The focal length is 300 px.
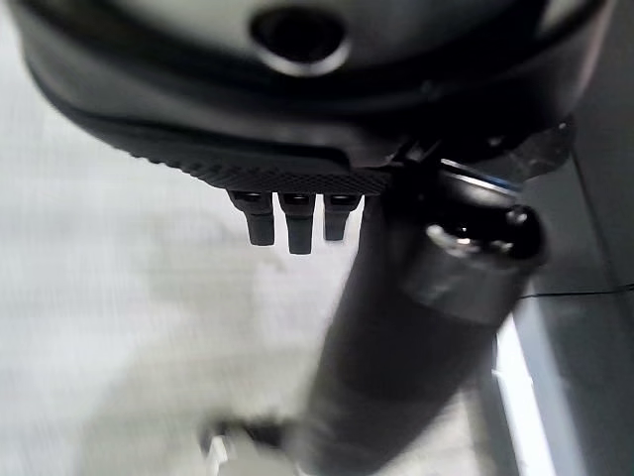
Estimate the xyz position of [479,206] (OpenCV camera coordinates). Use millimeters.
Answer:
(28, -8, 58)

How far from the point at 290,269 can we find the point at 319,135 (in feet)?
1.66

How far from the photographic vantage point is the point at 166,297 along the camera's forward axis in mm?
494

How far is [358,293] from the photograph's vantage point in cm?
7.1

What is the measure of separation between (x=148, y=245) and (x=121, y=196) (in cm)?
9.0

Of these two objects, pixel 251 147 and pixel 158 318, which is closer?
pixel 251 147

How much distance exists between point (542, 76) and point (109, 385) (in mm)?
596

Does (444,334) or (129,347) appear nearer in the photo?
(444,334)

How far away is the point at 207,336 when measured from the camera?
1.650 feet

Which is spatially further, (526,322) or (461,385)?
(526,322)

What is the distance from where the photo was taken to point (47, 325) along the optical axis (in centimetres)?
44.5

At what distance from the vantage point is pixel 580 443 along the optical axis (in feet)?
1.57

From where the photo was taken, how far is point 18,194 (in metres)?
0.46

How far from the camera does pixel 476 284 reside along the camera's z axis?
0.06 m

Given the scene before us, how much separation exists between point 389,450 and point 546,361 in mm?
534

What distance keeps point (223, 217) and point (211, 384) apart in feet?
0.91

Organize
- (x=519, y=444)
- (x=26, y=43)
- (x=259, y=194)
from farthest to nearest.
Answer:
(x=519, y=444) → (x=259, y=194) → (x=26, y=43)

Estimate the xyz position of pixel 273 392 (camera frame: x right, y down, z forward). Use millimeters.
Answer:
(-99, 244, 520)

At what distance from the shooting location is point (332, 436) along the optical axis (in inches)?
3.30

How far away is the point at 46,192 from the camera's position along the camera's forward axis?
0.47 meters

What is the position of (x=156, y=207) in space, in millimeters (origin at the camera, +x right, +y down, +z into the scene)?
(-293, -70, 508)

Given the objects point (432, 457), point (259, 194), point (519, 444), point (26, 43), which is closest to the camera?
point (26, 43)

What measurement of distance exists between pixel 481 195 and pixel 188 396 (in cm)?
55.3
